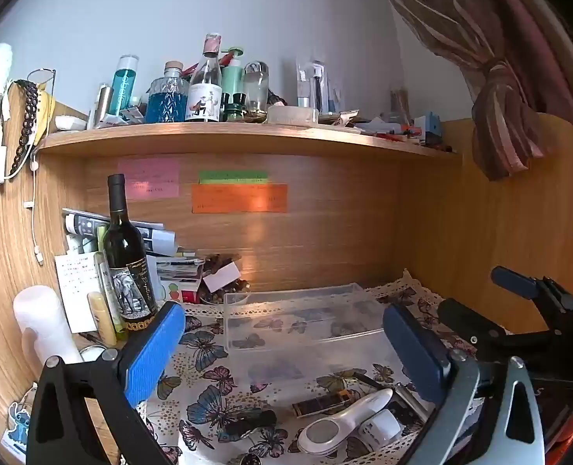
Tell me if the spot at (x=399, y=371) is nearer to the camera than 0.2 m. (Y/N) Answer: N
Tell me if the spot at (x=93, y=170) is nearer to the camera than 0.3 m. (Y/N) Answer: N
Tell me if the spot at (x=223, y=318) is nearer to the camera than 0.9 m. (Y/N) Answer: Y
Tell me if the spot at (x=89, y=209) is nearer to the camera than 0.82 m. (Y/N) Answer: Y
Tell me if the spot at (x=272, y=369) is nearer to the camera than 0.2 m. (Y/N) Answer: N
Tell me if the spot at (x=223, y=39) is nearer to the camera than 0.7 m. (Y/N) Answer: Y
